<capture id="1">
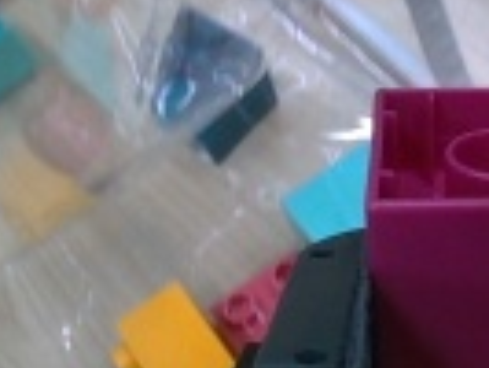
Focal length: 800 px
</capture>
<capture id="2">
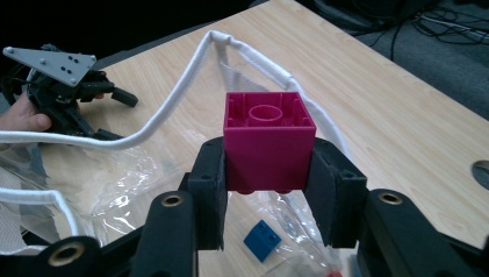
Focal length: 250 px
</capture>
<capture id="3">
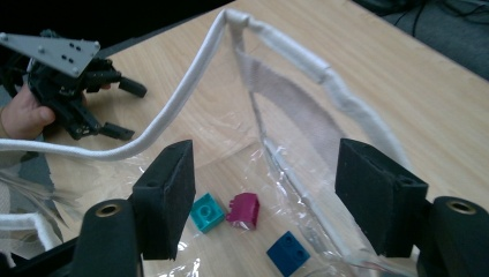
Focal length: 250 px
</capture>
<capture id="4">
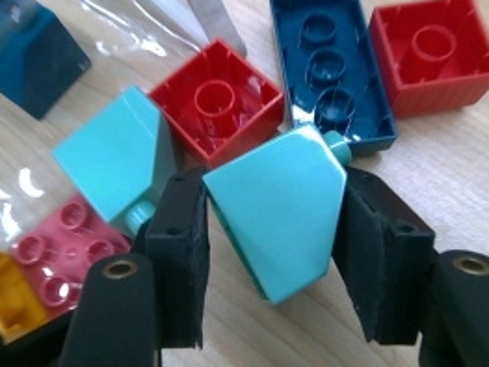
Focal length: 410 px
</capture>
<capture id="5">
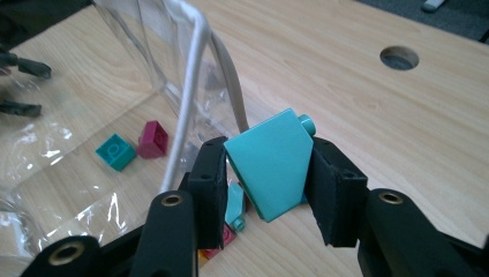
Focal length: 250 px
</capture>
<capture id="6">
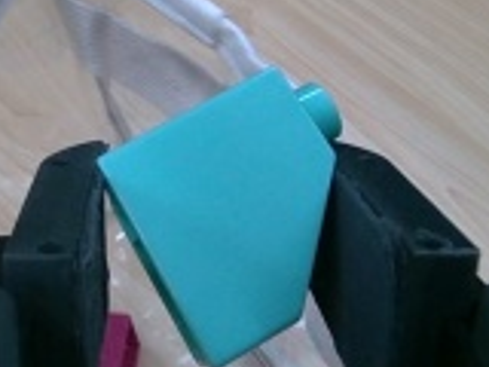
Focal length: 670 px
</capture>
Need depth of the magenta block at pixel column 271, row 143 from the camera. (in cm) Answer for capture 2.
9.0
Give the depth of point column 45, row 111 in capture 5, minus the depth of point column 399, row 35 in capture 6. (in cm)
-10.0
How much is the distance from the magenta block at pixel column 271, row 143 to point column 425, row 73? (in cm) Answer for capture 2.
161.4
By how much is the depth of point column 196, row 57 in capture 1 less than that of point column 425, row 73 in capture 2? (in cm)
108.3
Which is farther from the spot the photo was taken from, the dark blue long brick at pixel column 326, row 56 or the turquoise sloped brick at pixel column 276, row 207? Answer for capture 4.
dark blue long brick
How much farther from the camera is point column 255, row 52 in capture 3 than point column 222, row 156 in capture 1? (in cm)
16.8
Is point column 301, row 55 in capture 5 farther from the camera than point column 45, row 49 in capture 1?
Yes.
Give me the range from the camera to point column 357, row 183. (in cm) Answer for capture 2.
7.1
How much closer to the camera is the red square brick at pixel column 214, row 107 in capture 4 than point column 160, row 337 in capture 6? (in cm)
21.0
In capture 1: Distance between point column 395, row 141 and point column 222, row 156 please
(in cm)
16.5
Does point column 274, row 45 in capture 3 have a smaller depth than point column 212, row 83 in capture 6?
Yes.
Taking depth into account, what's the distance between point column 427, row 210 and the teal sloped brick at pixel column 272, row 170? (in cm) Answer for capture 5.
23.3
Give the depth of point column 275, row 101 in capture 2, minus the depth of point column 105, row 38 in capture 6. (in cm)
-11.9
